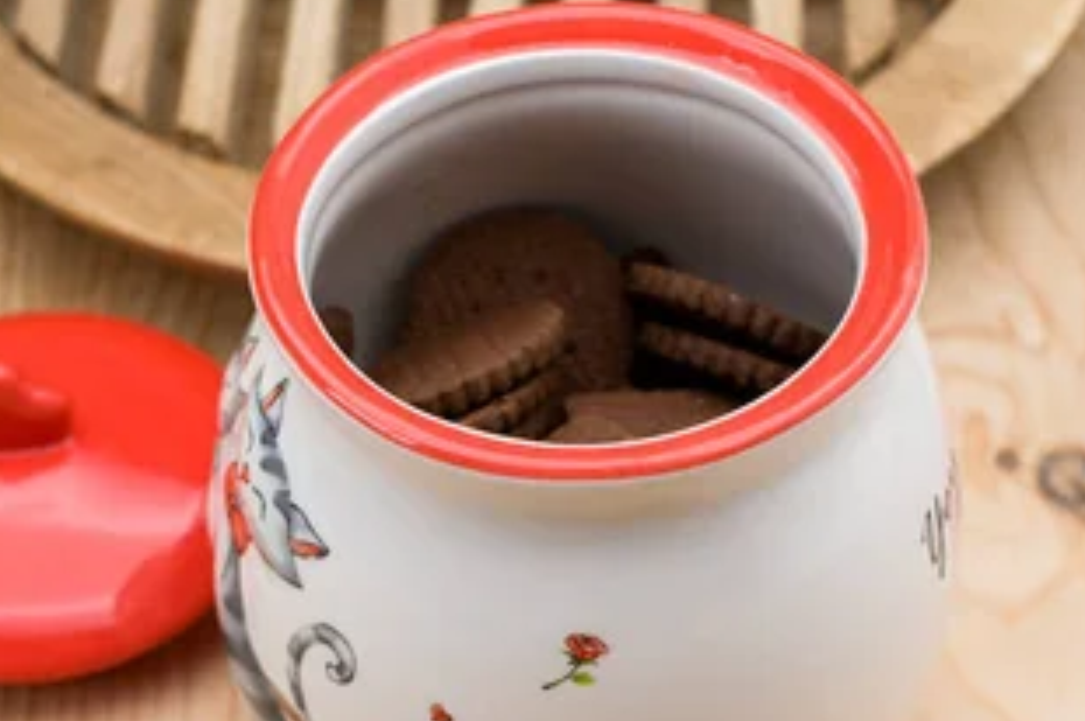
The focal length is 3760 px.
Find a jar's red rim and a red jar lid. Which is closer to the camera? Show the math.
Jar's red rim: at (649, 40), depth ≈ 71.7 cm
Red jar lid: at (15, 498), depth ≈ 79.6 cm
Comparison: 71.7 < 79.6
Answer: jar's red rim
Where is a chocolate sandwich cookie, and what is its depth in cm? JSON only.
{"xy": [526, 274], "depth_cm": 75.6}
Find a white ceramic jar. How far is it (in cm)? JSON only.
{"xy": [589, 565], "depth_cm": 66.6}
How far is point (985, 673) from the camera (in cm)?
79.2
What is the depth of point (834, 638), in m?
0.687
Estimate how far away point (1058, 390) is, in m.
0.839
